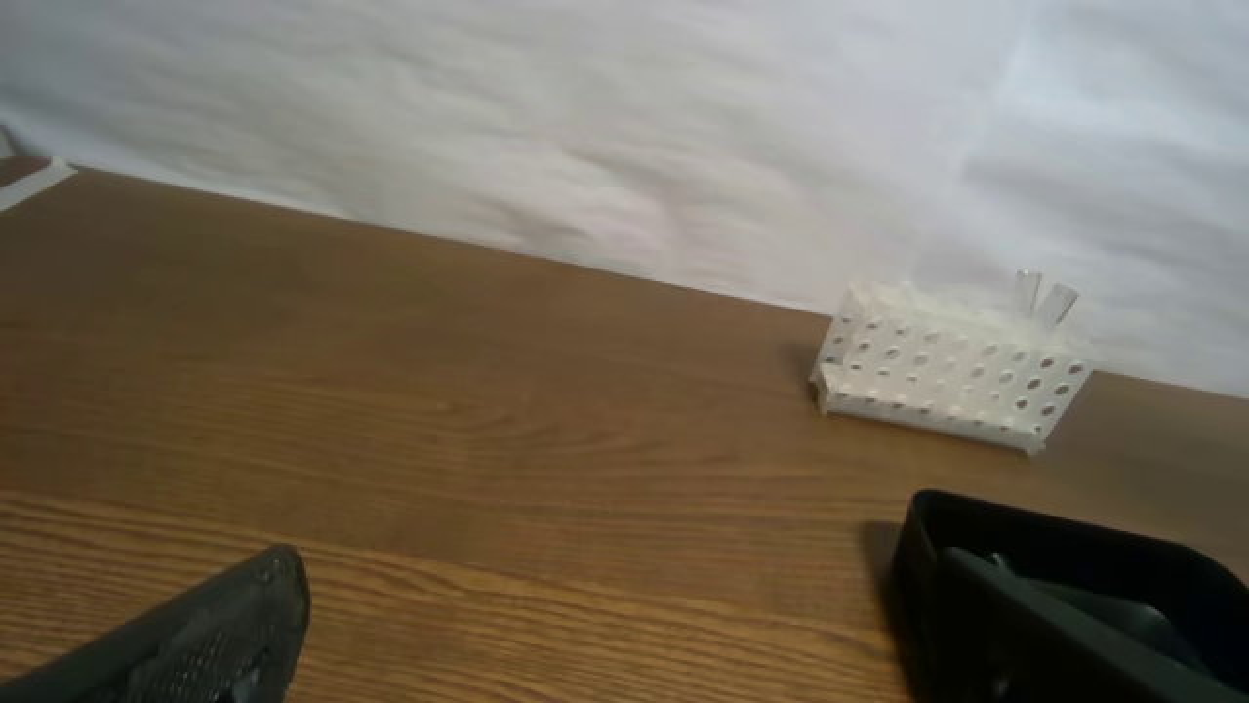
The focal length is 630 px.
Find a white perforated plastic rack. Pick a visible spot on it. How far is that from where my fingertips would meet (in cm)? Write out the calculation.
Where the fingertips would meet: pixel (612, 587), depth ≈ 9.6 cm
White perforated plastic rack: pixel (929, 364), depth ≈ 46.2 cm
Ahead = object depth - fingertip depth = 46.2 - 9.6 = 36.6 cm
Right of the fingertips ≈ 23.4 cm
Down from the fingertips ≈ -2.8 cm
Straight-line distance = √(ahead² + right² + down²) = √(36.6² + 23.4² + (-2.8)²) = 43.5 cm
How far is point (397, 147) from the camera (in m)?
0.589
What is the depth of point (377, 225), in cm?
62.7
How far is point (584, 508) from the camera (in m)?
0.353
